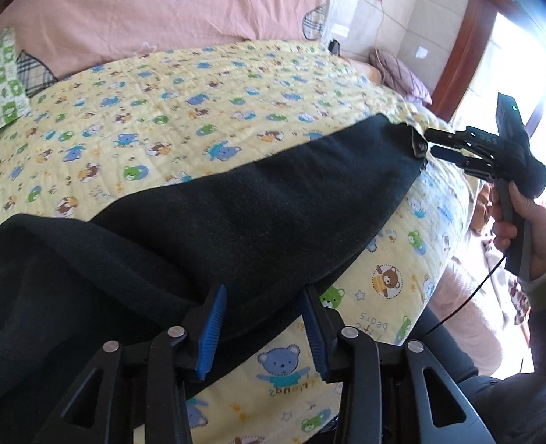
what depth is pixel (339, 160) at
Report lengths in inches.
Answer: about 9.1 inches
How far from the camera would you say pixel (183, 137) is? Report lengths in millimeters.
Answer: about 254 millimeters
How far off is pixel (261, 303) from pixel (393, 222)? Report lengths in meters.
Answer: about 0.164 meters
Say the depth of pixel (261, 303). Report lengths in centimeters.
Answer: about 12.8 centimeters
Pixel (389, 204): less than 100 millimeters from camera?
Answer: no
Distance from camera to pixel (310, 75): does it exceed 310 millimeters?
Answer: yes
